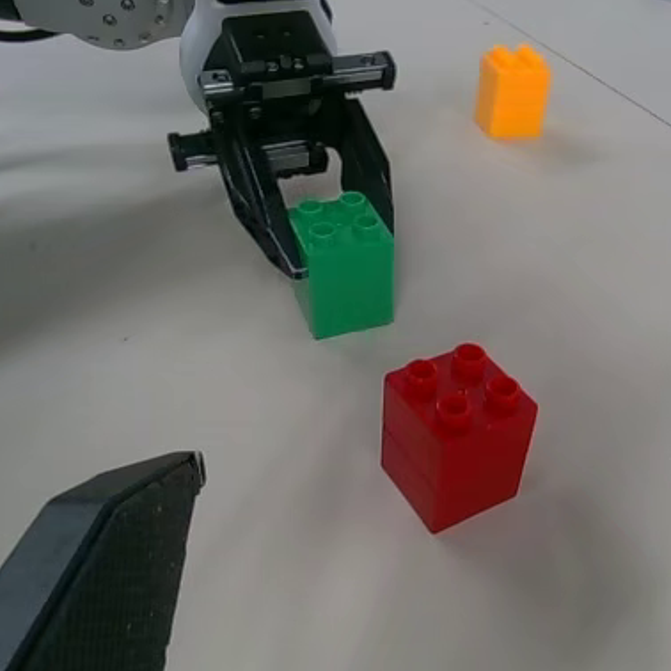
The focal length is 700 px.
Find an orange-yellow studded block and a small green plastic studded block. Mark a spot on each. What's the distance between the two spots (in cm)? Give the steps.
Orange-yellow studded block: at (515, 75), depth ≈ 38.2 cm
Small green plastic studded block: at (345, 293), depth ≈ 25.3 cm
Offset in the image plane ≈ 16.3 cm
Depth offset = 38.2 − 25.3 = 12.9 cm
Straight-line distance = √(offset in the image plane² + depth offset²) = √(16.3² + 12.9²) = 20.8 cm
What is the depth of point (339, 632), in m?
0.183
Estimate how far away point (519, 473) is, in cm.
20.5
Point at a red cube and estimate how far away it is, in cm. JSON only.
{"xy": [460, 418], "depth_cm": 17.8}
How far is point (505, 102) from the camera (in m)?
0.391
